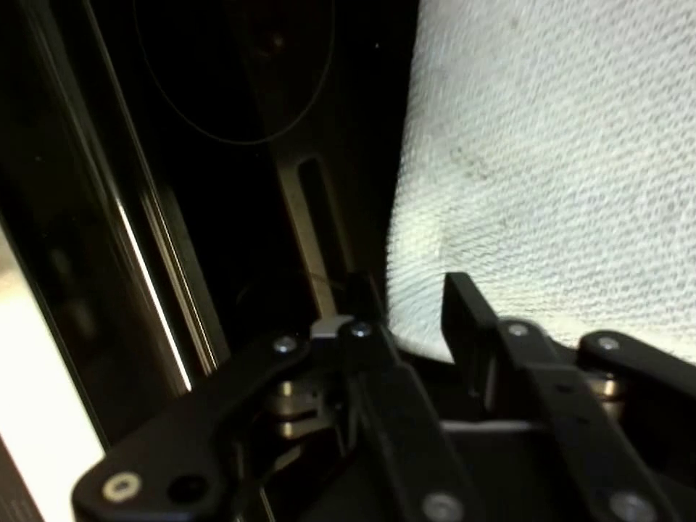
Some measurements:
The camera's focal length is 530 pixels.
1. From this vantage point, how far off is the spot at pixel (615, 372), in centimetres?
12.0 cm
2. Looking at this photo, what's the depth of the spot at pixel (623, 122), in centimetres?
22.7 cm
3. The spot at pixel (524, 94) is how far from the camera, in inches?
9.5 in
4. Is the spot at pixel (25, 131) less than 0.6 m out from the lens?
Yes
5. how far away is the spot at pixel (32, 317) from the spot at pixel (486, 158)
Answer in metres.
0.257 m
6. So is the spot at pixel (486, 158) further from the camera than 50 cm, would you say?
No
